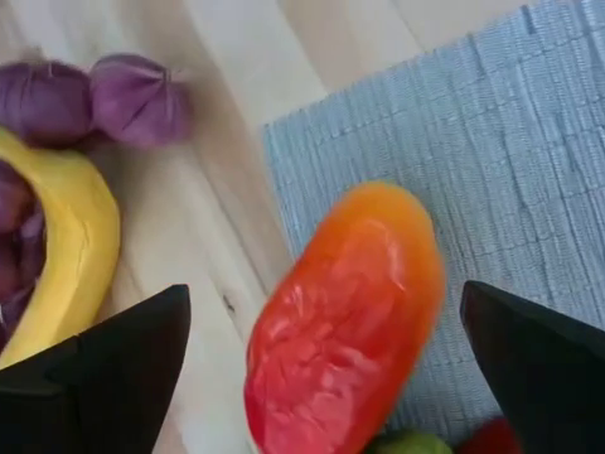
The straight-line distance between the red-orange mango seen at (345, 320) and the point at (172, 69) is 171 mm.
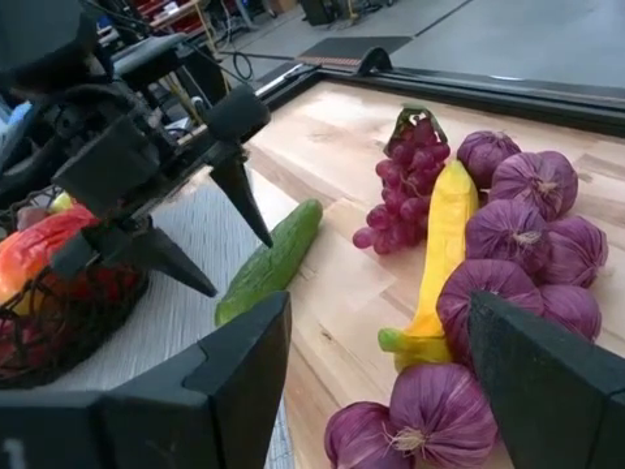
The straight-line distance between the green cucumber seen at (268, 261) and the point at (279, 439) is 152 mm.
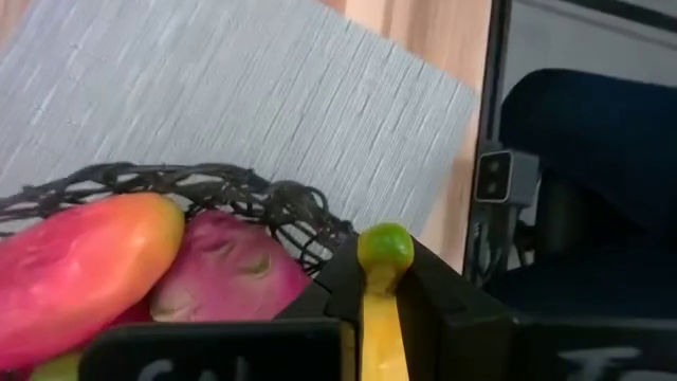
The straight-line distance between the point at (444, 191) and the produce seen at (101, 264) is 266 mm.
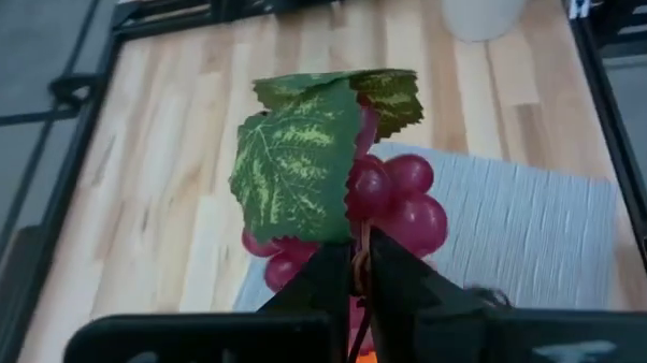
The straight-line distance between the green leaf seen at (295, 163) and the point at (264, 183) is 12 mm.
